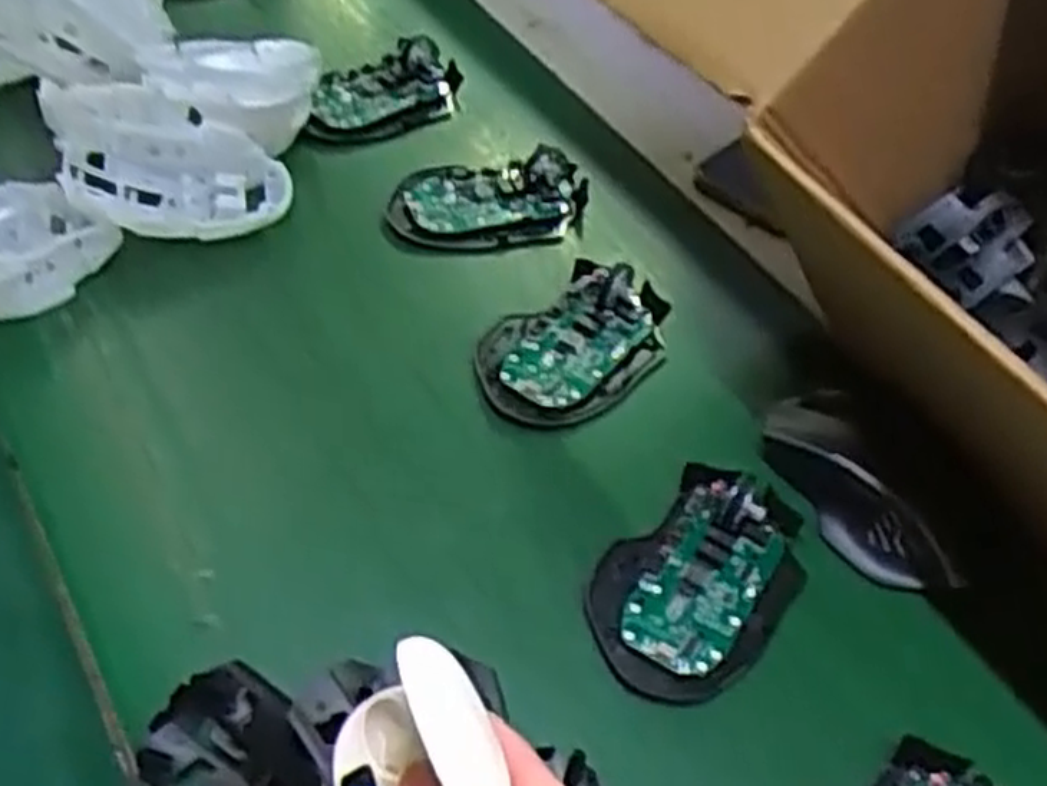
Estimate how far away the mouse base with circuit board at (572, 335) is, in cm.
57.7
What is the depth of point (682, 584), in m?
0.462
